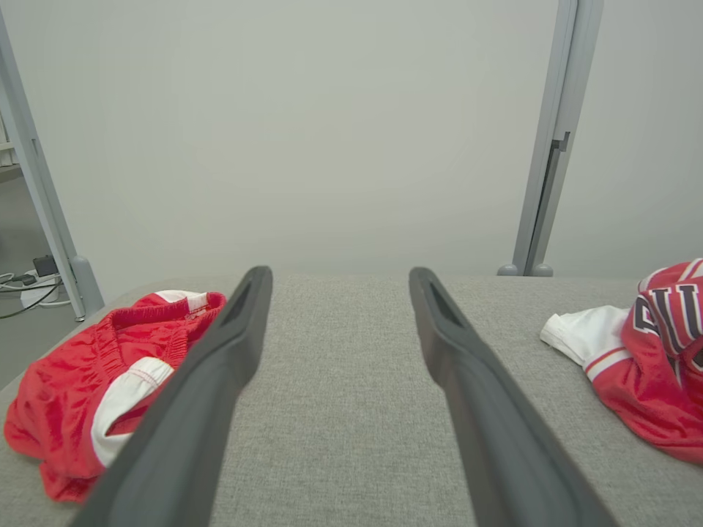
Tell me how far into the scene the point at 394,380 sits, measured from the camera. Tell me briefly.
About 0.285 meters from the camera.

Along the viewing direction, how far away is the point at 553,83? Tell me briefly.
That's 0.589 meters.

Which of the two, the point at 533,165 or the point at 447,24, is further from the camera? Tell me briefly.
The point at 533,165, I'd say.

